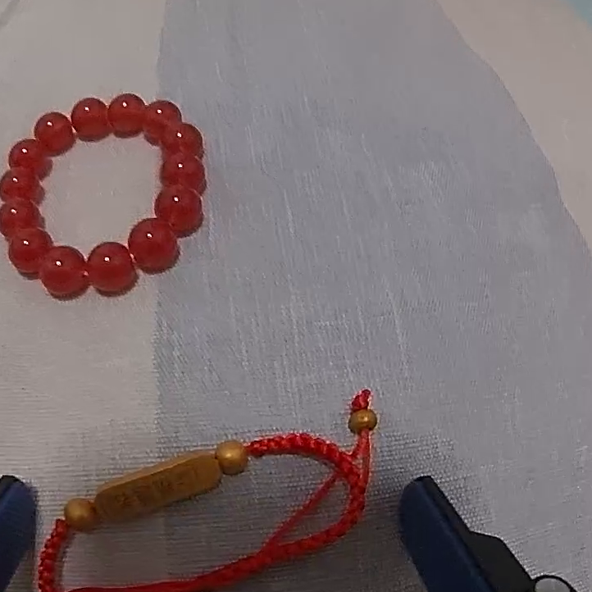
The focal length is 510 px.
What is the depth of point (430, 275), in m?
0.14
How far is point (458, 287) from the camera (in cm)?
13.6
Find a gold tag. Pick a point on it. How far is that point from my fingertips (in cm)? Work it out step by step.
Where the fingertips would meet: at (225, 489), depth: about 12.9 cm
Gold tag: at (188, 475), depth: about 11.1 cm
Forward = object depth - fingertip depth = 11.1 - 12.9 = -1.8 cm
Right of the fingertips: about -0.9 cm
Down from the fingertips: about -0.8 cm
Straight-line distance = sqrt(forward^2 + right^2 + down^2) = sqrt((-1.8)^2 + (-0.9)^2 + (-0.8)^2) = 2.2 cm
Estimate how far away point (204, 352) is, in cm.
12.9
